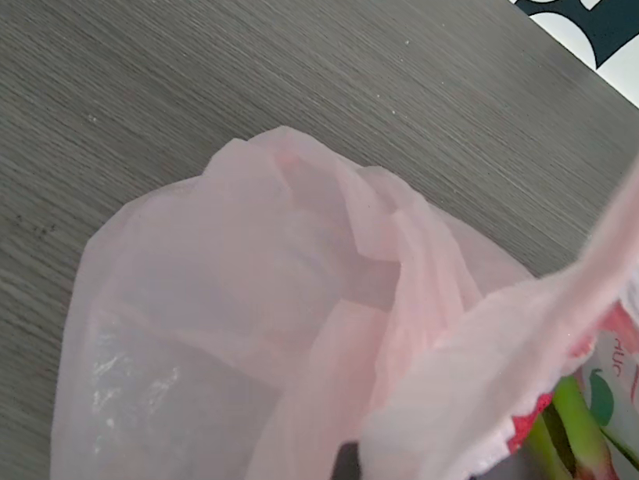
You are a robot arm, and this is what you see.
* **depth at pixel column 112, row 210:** 24.7 cm
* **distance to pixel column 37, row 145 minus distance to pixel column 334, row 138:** -8.0 cm
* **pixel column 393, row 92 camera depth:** 36.7 cm
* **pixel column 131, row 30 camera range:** 29.1 cm
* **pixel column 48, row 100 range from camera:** 25.5 cm
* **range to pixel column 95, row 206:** 24.6 cm
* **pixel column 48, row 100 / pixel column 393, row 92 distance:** 21.7 cm
